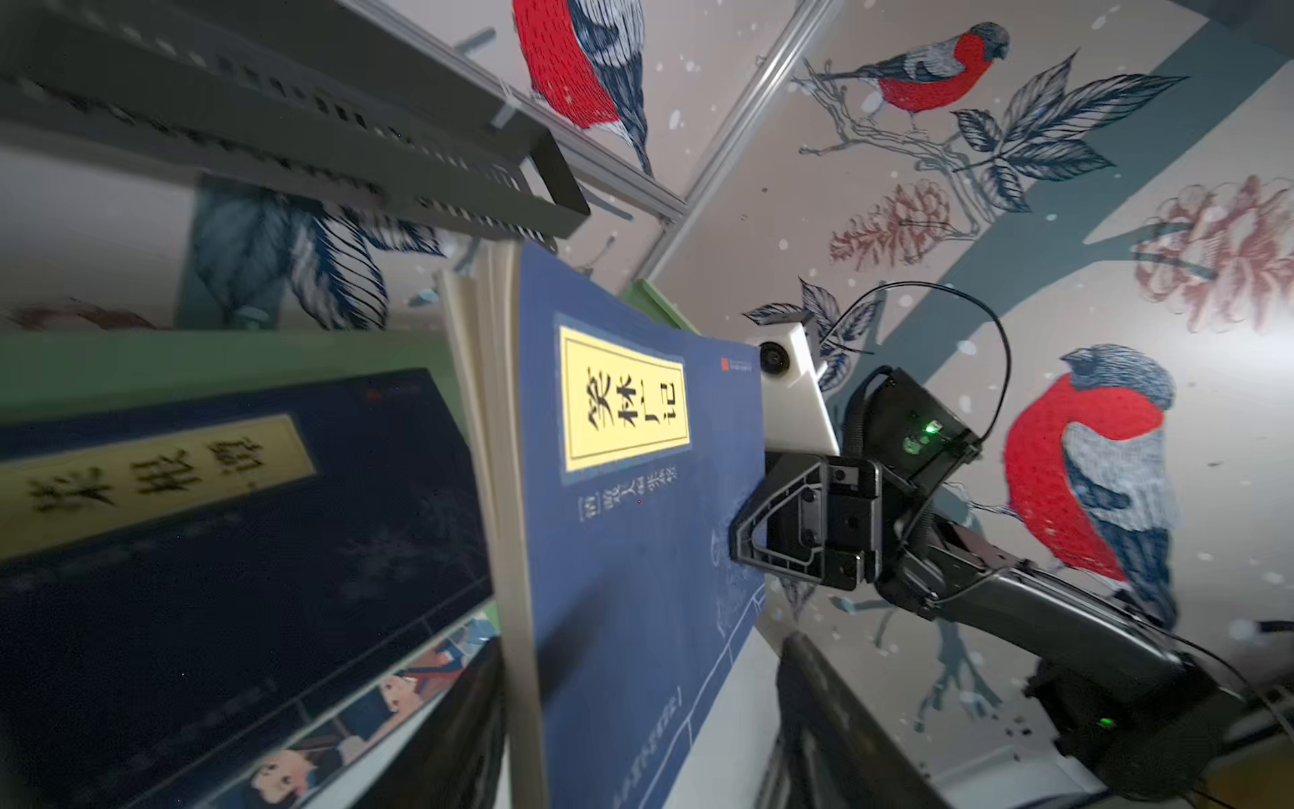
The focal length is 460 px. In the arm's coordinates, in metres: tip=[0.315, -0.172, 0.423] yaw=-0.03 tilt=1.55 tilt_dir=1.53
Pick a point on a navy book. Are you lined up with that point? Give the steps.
Navy book: at (244, 543)
Going straight down, the gripper lands at: (601, 697)
Error right in the picture ≈ -0.101 m
Error up in the picture ≈ 0.062 m
Picture right, in the arm's axes = (cos(yaw), sin(yaw)) = (cos(-0.03), sin(-0.03)) = (1.000, -0.030)
Picture up, in the arm's axes = (-sin(yaw), cos(yaw)) = (0.030, 1.000)
Move = error right · picture right + error up · picture up = -0.101 · (1.000, -0.030) + 0.062 · (0.030, 1.000) = (-0.099, 0.065) m
Goal = tip + move = (0.315, -0.172) + (-0.099, 0.065) = (0.216, -0.107) m
Length of the move = √((-0.099)² + 0.065²) = 0.118 m
Lined up (within 0.02 m)? 0.118 ≥ 0.02, so no
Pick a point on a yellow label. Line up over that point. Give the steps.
Yellow label: at (622, 389)
Going straight down, the gripper lands at: (601, 697)
Error right in the picture ≈ -0.022 m (measured in the arm's xy plane; from this camera angle, the point appears right of the landing spot)
Error up in the picture ≈ 0.047 m
Picture right, in the arm's axes = (cos(yaw), sin(yaw)) = (cos(-0.03), sin(-0.03)) = (1.000, -0.030)
Picture up, in the arm's axes = (-sin(yaw), cos(yaw)) = (0.030, 1.000)
Move = error right · picture right + error up · picture up = -0.022 · (1.000, -0.030) + 0.047 · (0.030, 1.000) = (-0.021, 0.048) m
Goal = tip + move = (0.315, -0.172) + (-0.021, 0.048) = (0.294, -0.124) m
Length of the move = √((-0.021)² + 0.048²) = 0.052 m
Lined up before the move (within 0.02 m)? 0.052 ≥ 0.02, so no
